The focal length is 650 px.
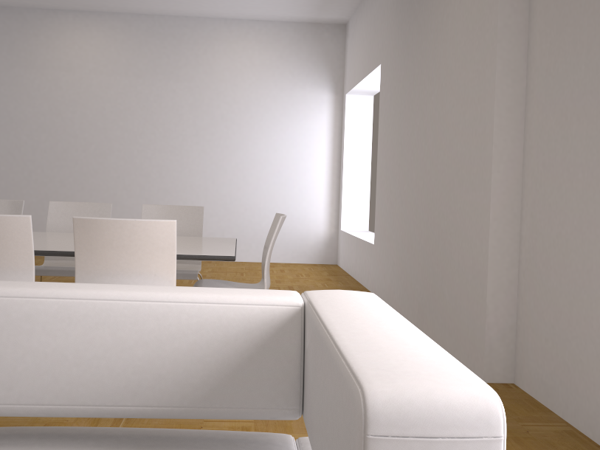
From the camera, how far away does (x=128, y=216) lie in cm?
930

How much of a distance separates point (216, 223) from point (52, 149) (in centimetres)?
255

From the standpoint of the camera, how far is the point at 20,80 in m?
9.05

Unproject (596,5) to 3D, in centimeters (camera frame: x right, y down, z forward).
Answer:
(139, -103, 306)

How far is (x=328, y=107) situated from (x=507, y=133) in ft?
19.1

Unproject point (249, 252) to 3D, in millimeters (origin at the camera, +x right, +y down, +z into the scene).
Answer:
(-739, 399, 9494)

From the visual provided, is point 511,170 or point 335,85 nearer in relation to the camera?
point 511,170

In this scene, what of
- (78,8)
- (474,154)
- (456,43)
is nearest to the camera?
(474,154)

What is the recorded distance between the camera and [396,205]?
609cm

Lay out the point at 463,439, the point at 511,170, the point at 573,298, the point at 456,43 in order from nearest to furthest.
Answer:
the point at 463,439 → the point at 573,298 → the point at 511,170 → the point at 456,43

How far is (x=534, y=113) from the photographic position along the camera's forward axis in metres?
3.69

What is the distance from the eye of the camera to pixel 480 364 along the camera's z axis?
12.9ft

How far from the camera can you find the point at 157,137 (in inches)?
365

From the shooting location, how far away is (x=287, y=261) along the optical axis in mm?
9546

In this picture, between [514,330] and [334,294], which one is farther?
[514,330]

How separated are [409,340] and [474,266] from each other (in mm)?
3113

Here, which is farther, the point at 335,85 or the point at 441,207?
the point at 335,85

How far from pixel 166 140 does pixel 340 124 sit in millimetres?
2528

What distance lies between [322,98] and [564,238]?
256 inches

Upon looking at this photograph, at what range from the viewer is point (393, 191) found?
622 cm

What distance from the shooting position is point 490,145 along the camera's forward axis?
3.85 m

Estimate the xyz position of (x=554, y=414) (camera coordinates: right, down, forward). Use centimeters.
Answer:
(128, 95, 337)

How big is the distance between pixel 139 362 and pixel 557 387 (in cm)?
264
